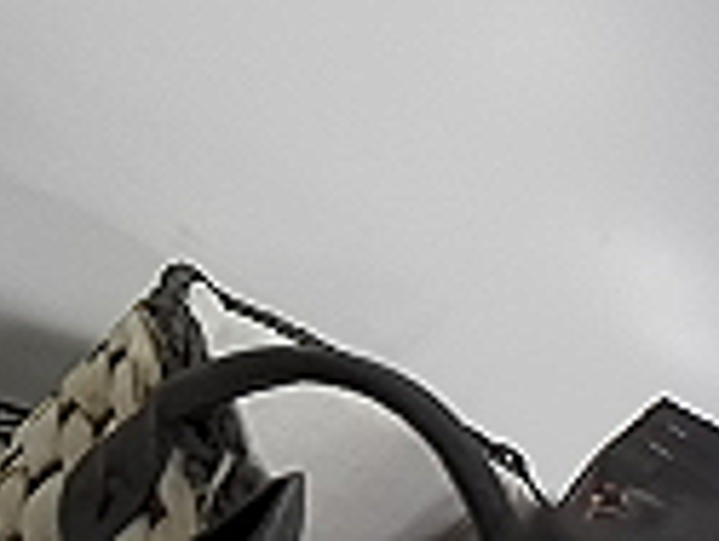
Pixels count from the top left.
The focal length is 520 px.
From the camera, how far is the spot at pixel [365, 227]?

About 0.430 metres.

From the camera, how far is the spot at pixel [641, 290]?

About 0.643 metres.

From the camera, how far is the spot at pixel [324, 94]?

About 0.369 metres.

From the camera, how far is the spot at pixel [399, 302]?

About 0.480 metres.

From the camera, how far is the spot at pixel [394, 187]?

About 0.425 metres.

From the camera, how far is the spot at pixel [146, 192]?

About 0.347 metres.

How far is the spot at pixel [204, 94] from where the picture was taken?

About 0.337 metres.

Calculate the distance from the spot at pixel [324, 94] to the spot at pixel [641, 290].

About 0.492 metres.

